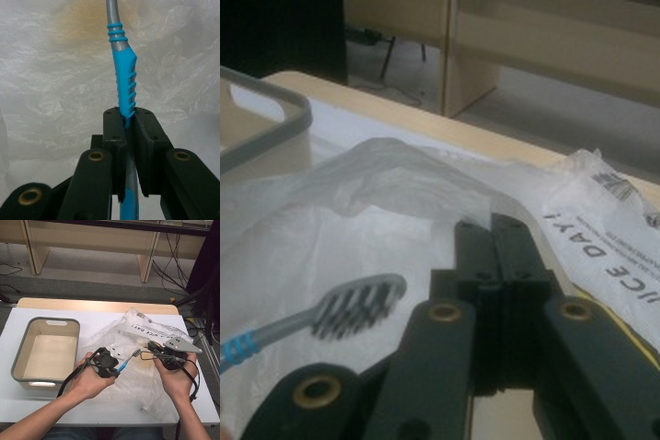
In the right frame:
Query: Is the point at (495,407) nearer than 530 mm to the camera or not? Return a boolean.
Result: true
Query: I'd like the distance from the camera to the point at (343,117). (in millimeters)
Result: Depth: 534 mm.
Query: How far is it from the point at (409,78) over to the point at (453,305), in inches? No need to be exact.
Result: That's roughly 95 in.
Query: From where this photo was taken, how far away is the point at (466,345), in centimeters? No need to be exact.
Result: Its depth is about 6 cm.
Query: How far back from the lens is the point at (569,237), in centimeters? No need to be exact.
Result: I'd estimate 33 cm.
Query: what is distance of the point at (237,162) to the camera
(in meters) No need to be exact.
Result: Approximately 0.30 m.
